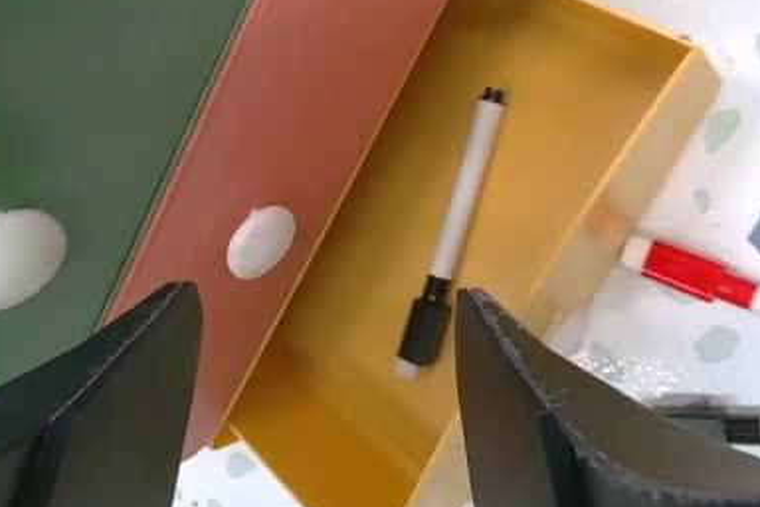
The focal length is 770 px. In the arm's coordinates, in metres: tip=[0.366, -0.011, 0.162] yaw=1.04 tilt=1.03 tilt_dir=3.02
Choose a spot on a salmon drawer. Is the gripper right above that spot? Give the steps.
Salmon drawer: pixel (608, 96)
Going straight down, the gripper lands at: (571, 266)
Gap right in the image ≈ 0.015 m
Gap up in the image ≈ 0.059 m
Image right, in the arm's axes = (cos(yaw), sin(yaw)) = (cos(1.04), sin(1.04)) = (0.506, 0.862)
Image up, in the arm's axes = (-sin(yaw), cos(yaw)) = (-0.862, 0.506)
Move = gap right * image right + gap up * image up = 0.015 * (0.506, 0.862) + 0.059 * (-0.862, 0.506) = (-0.043, 0.043) m
Goal = tip + move = (0.366, -0.011) + (-0.043, 0.043) = (0.323, 0.032) m
Distance to move = sqrt((-0.043)^2 + 0.043^2) = 0.061 m
Lined up (within 0.02 m)? 0.061 >= 0.02, so no
